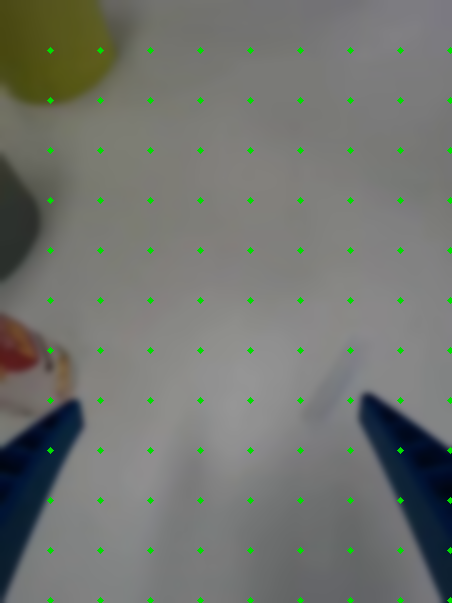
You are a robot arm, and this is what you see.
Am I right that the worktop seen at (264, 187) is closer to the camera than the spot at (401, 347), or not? Nope
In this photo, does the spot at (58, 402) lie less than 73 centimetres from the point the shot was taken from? Yep
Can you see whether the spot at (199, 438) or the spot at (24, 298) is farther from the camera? The spot at (24, 298), it's more distant.
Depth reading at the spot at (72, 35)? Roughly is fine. It's about 41 centimetres away.
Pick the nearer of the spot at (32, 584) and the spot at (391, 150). Should be the spot at (32, 584).
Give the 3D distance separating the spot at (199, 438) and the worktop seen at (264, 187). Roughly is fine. Somewhere around 25 centimetres.
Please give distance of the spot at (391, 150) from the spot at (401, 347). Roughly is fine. Somewhere around 21 centimetres.
